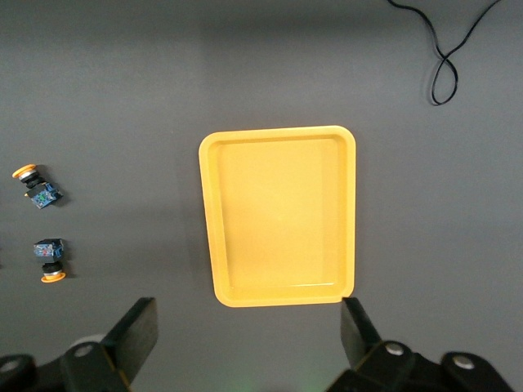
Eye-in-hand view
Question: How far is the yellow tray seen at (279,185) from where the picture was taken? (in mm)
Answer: 575 millimetres

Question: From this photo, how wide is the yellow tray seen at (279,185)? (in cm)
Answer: 26.3 centimetres

